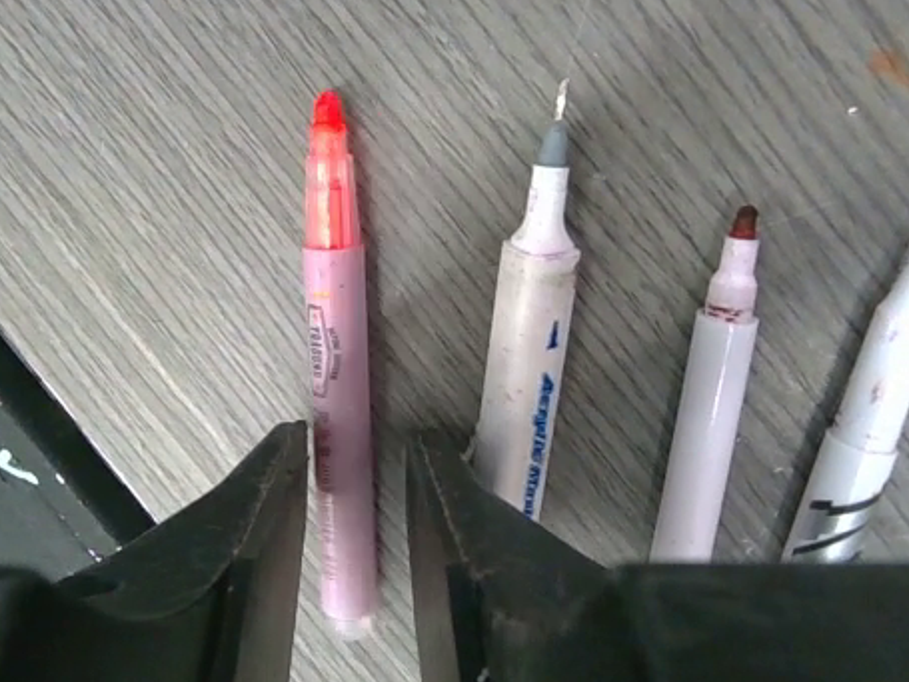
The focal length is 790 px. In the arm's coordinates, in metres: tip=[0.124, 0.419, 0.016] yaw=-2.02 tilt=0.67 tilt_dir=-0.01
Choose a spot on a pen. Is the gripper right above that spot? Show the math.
Pen: at (860, 449)
Going straight down, the gripper lands at: (355, 443)
Gap right in the image ≈ 0.082 m
Gap up in the image ≈ 0.011 m
Image right, in the arm's axes = (cos(yaw), sin(yaw)) = (cos(-2.02), sin(-2.02)) = (-0.434, -0.901)
Image up, in the arm's axes = (-sin(yaw), cos(yaw)) = (0.901, -0.434)
Move = gap right × image right + gap up × image up = 0.082 × (-0.434, -0.901) + 0.011 × (0.901, -0.434) = (-0.026, -0.079) m
Target = tip + move = (0.124, 0.419) + (-0.026, -0.079) = (0.098, 0.340) m
Distance to move = √((-0.026)² + (-0.079)²) = 0.083 m
Lined up (within 0.02 m)? 0.083 ≥ 0.02, so no
